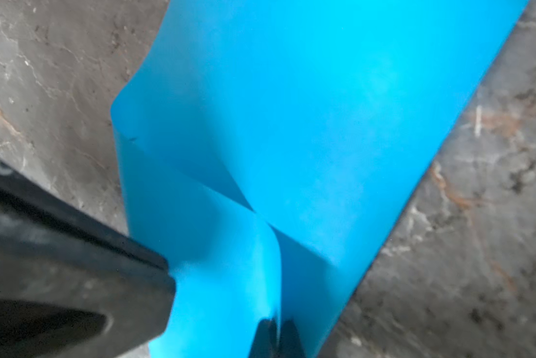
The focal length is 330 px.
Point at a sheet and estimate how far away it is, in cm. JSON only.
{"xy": [337, 31], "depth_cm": 9.0}
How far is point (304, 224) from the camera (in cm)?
9.3
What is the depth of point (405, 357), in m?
0.085
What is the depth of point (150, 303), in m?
0.081
